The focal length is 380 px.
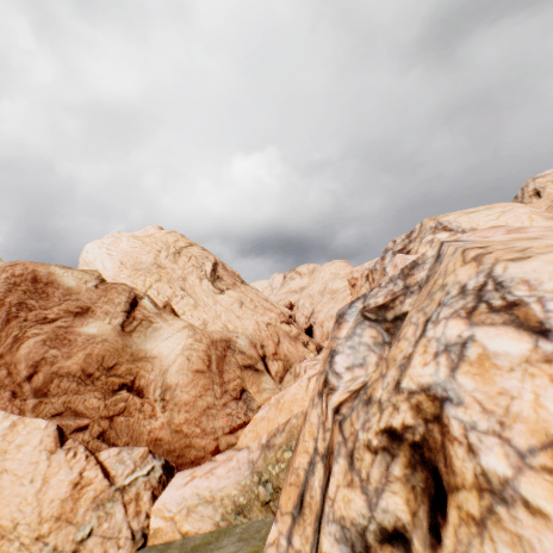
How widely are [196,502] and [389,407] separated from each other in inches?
531

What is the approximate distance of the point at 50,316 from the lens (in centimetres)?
2030

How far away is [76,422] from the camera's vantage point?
61.5ft

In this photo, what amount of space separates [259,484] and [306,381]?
5.92 meters

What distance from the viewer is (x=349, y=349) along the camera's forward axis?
9.47 metres

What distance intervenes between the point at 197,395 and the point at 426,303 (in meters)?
16.5

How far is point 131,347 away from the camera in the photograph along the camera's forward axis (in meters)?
21.1

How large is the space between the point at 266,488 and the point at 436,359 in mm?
12518

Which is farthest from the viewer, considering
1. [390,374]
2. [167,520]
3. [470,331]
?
[167,520]

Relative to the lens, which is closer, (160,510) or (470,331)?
(470,331)

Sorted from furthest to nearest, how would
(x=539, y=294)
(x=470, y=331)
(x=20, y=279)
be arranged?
(x=20, y=279) > (x=470, y=331) > (x=539, y=294)

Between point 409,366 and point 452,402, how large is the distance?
3.31 feet

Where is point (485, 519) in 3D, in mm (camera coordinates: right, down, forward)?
(2386, 2738, 4635)

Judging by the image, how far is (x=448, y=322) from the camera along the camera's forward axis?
6.06 metres

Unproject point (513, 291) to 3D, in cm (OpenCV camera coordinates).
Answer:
(340, 20, 551)

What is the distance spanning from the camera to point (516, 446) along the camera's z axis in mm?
4543

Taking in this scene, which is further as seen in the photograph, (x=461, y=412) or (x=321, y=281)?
(x=321, y=281)

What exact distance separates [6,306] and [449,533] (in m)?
21.4

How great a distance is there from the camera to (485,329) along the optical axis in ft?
18.0

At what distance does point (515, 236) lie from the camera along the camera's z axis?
7844mm

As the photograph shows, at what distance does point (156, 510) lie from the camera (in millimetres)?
16962

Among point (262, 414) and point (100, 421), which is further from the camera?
point (262, 414)

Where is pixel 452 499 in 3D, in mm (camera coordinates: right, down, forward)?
(2208, 2775, 5079)
